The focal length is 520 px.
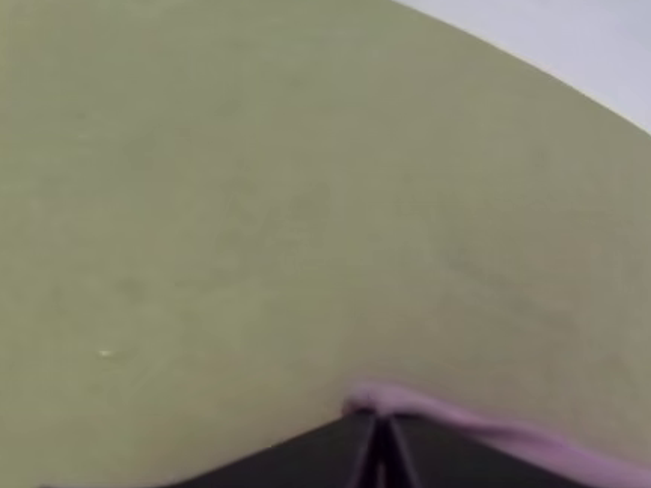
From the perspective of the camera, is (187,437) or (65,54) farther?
(65,54)

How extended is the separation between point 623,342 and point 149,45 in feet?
0.76

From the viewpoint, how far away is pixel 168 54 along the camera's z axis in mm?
203

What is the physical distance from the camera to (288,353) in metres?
0.15

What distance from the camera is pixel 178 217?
0.17 m

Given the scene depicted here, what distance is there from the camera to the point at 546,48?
0.32m

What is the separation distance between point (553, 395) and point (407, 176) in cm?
9.7

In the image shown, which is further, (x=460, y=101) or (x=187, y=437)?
(x=460, y=101)

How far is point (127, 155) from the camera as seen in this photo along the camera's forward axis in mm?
176

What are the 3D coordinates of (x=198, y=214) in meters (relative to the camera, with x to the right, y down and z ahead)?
(-0.043, -0.010, 0.171)

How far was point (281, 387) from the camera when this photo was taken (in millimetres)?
149

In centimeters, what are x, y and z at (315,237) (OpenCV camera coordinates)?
(-0.3, -0.2, 17.5)

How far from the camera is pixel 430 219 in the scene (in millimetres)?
188

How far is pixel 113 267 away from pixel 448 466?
0.13 meters

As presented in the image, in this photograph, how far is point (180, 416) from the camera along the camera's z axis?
140 millimetres

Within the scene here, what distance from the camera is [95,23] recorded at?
0.21 metres

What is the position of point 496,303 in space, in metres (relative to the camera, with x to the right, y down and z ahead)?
(0.060, 0.021, 0.176)

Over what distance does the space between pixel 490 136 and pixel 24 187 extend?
0.19 meters

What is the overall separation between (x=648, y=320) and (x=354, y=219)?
13.2 cm

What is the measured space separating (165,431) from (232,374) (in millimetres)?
27

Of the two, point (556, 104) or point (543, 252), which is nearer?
point (543, 252)

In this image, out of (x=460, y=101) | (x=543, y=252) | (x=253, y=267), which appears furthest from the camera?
(x=460, y=101)

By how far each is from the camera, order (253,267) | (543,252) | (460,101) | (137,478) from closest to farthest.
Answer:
(137,478) < (253,267) < (543,252) < (460,101)
